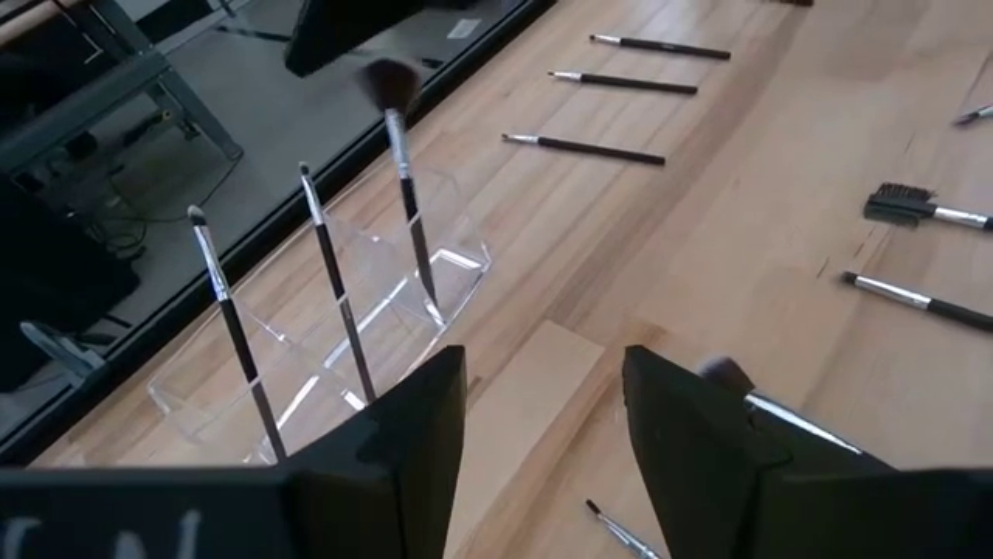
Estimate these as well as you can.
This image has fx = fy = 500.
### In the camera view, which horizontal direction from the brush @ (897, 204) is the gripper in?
left

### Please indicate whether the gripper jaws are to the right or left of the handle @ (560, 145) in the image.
left

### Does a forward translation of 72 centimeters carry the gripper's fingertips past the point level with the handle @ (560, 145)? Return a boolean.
true

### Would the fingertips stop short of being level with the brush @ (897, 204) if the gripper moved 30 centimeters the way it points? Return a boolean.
false

